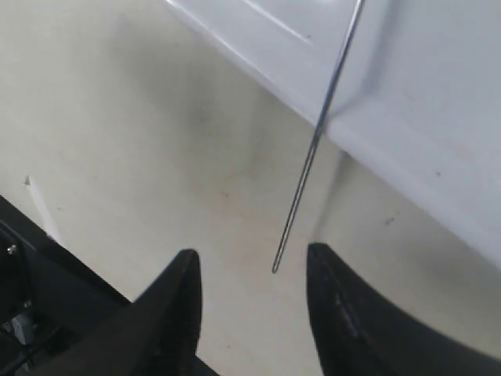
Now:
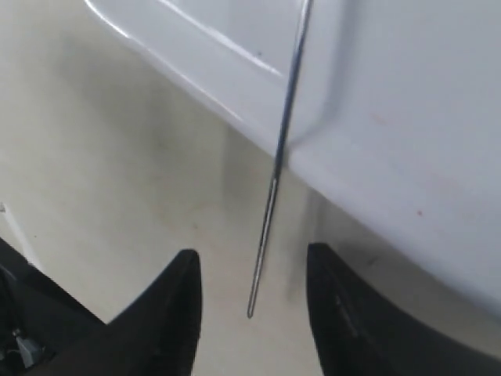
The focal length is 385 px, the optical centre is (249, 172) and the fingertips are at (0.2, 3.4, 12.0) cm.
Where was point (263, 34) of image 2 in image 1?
[314, 19]
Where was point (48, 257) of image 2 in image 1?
[69, 230]
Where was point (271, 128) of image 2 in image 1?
[314, 101]
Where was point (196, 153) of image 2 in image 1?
[237, 125]
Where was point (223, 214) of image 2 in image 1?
[257, 181]
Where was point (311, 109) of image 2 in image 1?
[352, 84]
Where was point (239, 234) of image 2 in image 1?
[270, 199]
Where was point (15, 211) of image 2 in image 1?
[39, 183]
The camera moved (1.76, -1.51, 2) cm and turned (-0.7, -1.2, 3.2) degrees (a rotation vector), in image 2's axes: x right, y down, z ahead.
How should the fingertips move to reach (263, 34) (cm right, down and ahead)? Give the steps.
Match in image 1: (314, 19)
Lens distortion: small
With the camera's turn undone = (314, 19) rotated by (0.7, 1.2, -3.2) degrees = (314, 9)
Disparity in x = 314 - 263 = 51 px
Pixels from centre = 314 - 249 = 65 px
Depth = (focal length × move right - pixels from centre × move ahead) / disparity = (385 × 1.76 - 65 × 2) / 51 = (677.6 - 130) / 51 = 547.6 / 51 = 10.7 cm
Right of the camera = (x - centre x) × depth / focal length = (263 - 249) × 10.7 / 385 = 0.4 cm
Down from the camera = (y - centre y) × depth / focal length = (34 - 172) × 10.7 / 385 = -3.8 cm
From the fingertips = (right, down, depth) - fingertips = (0.4, -3.8, 10.7) - (0.2, 3.4, 12.0) = (0.2, -7.2, -1.3) cm
Would the fingertips close on that exact spot? no
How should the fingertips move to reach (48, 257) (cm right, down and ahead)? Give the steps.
Match in image 1: (69, 230)
Lens distortion: small
With the camera's turn undone = (69, 230) rotated by (0.7, 1.2, -3.2) degrees = (82, 234)
Disparity in x = 82 - 48 = 34 px
Pixels from centre = 82 - 249 = -167 px
Depth = (focal length × move right - pixels from centre × move ahead) / disparity = (385 × 1.76 - (-167) × 2) / 34 = (677.6 - (-334)) / 34 = 1011.6 / 34 = 29.8 cm
Right of the camera ≈ -15.4 cm
Down from the camera ≈ 6.5 cm
From the fingertips = (right, down, depth) - fingertips = (-15.4, 6.5, 29.8) - (0.2, 3.4, 12.0) = (-15.6, 3.1, 17.8) cm
Would the fingertips close on that exact spot? no
